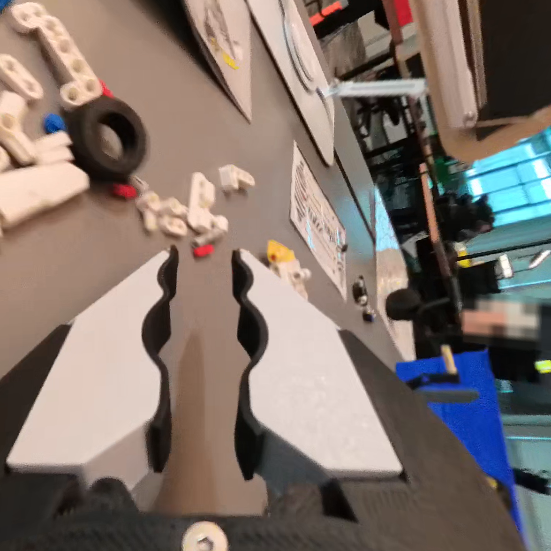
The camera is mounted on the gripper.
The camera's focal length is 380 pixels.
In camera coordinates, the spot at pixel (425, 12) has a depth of 33.8 centimeters.
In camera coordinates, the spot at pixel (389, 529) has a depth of 5.8 centimeters.
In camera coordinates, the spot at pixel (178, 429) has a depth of 15.8 centimeters.
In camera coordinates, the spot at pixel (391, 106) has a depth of 476.6 centimeters.
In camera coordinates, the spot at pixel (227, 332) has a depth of 20.9 centimeters.
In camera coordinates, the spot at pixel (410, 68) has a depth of 459.6 centimeters.
